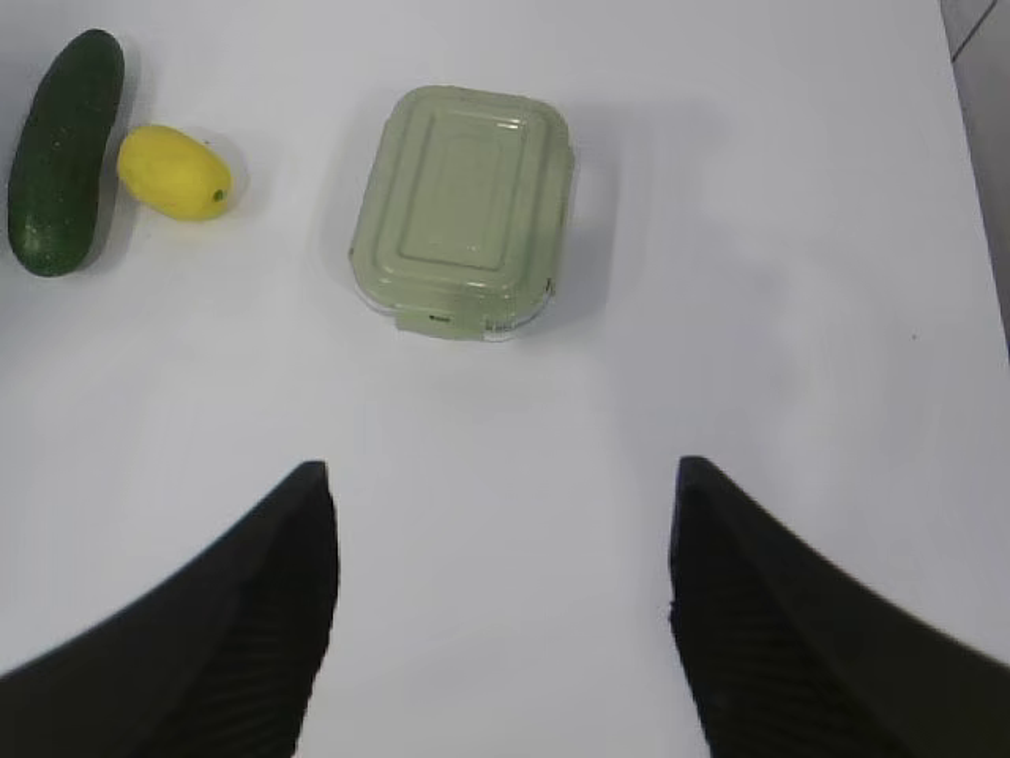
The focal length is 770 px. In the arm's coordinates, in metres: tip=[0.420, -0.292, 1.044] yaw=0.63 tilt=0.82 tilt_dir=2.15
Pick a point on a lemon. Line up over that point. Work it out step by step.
Lemon: at (166, 169)
Where the gripper would land: (464, 618)
Error right in the image ≈ -0.163 m
Error up in the image ≈ 0.231 m
Image right, in the arm's axes = (cos(yaw), sin(yaw)) = (cos(0.63), sin(0.63)) = (0.808, 0.589)
Image up, in the arm's axes = (-sin(yaw), cos(yaw)) = (-0.589, 0.808)
Move = error right × image right + error up × image up = -0.163 × (0.808, 0.589) + 0.231 × (-0.589, 0.808) = (-0.268, 0.091) m
Target = tip + move = (0.420, -0.292) + (-0.268, 0.091) = (0.152, -0.201) m
Length of the move = √((-0.268)² + 0.091²) = 0.283 m
Lined up to begin with (within 0.02 m)? 0.283 ≥ 0.02, so no
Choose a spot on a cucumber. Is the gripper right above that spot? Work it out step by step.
Cucumber: at (71, 117)
Where the gripper would land: (464, 618)
Error right in the image ≈ -0.230 m
Error up in the image ≈ 0.278 m
Image right, in the arm's axes = (cos(yaw), sin(yaw)) = (cos(0.63), sin(0.63)) = (0.808, 0.589)
Image up, in the arm's axes = (-sin(yaw), cos(yaw)) = (-0.589, 0.808)
Move = error right × image right + error up × image up = -0.230 × (0.808, 0.589) + 0.278 × (-0.589, 0.808) = (-0.350, 0.089) m
Target = tip + move = (0.420, -0.292) + (-0.350, 0.089) = (0.070, -0.203) m
Length of the move = √((-0.350)² + 0.089²) = 0.361 m
Lined up (within 0.02 m)? 0.361 ≥ 0.02, so no
